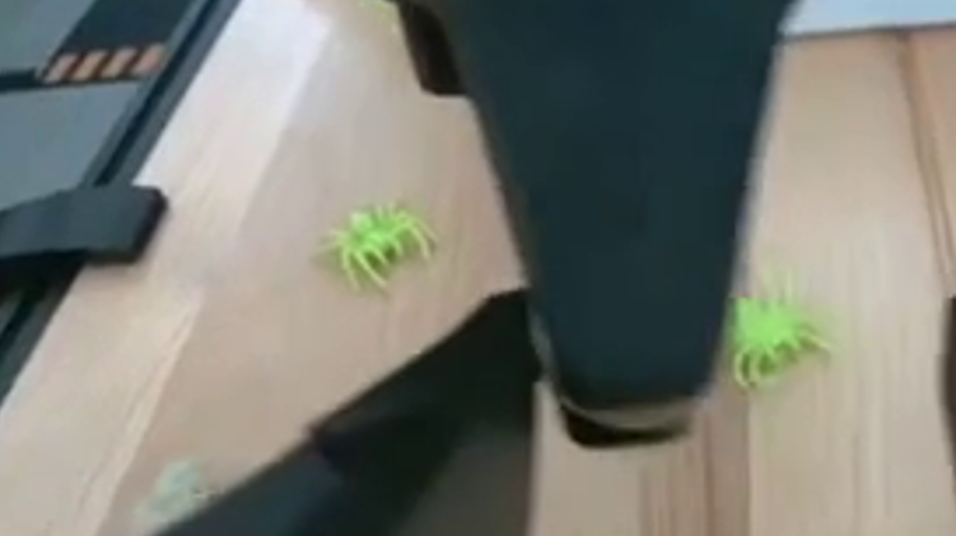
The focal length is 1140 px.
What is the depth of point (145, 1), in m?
2.22
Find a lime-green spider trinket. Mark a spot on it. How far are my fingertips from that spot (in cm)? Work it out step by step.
Where the fingertips would meet: pixel (735, 338), depth ~ 10.9 cm
Lime-green spider trinket: pixel (379, 236), depth ~ 29.6 cm
Forward = object depth - fingertip depth = 29.6 - 10.9 = 18.7 cm
Right of the fingertips ~ -7.5 cm
Down from the fingertips ~ 0.5 cm
Distance = sqrt(forward**2 + right**2 + down**2) = sqrt(18.7**2 + (-7.5)**2 + 0.5**2) = 20.2 cm
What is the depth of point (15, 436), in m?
0.27
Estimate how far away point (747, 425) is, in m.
0.23
